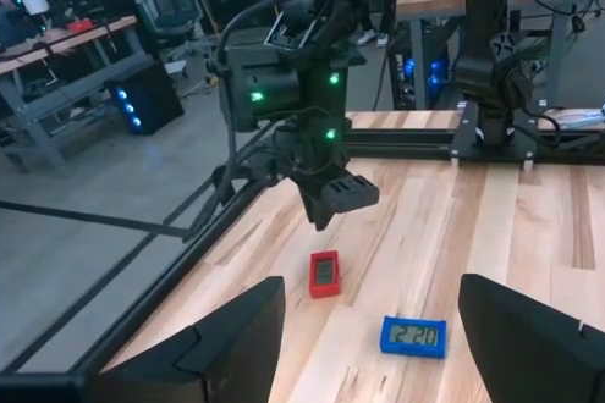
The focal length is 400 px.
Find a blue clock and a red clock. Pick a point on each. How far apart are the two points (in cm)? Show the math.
Blue clock: at (413, 336), depth: about 39.2 cm
Red clock: at (323, 274), depth: about 48.8 cm
Gap in the image plane: about 10.6 cm
Depth gap = 48.8 - 39.2 = 9.6 cm
Straight-line distance = sqrt(gap in the image plane^2 + depth gap^2) = sqrt(10.6^2 + 9.6^2) = 14.3 cm
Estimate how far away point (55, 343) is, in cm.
172.1
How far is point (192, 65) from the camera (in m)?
4.995
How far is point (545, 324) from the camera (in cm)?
7.4
